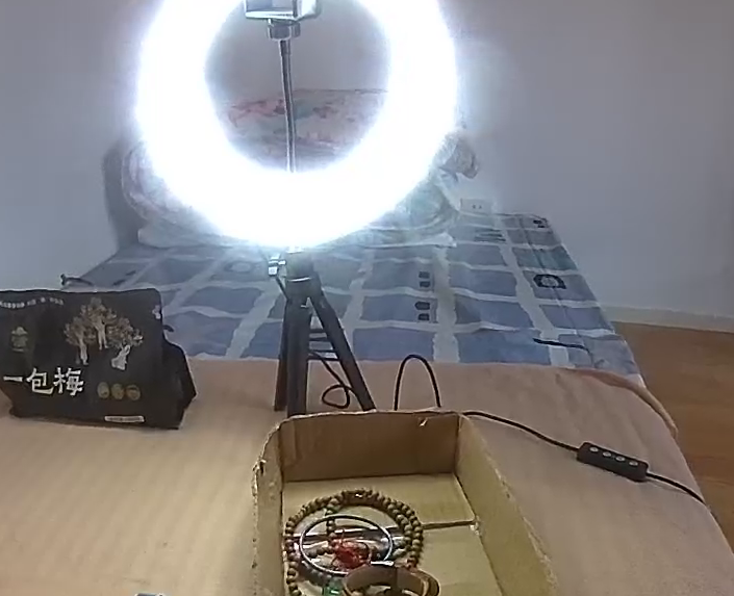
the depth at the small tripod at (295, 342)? Somewhere near 56.8cm.
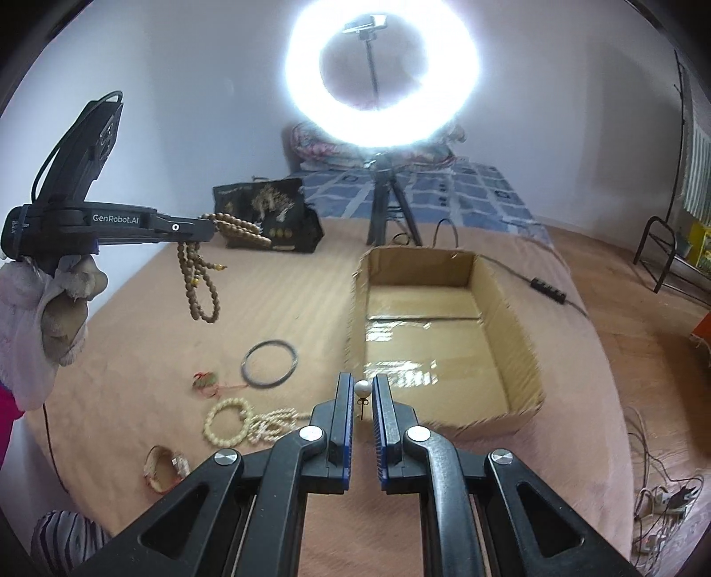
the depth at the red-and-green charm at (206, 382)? Somewhere near 28.9cm.
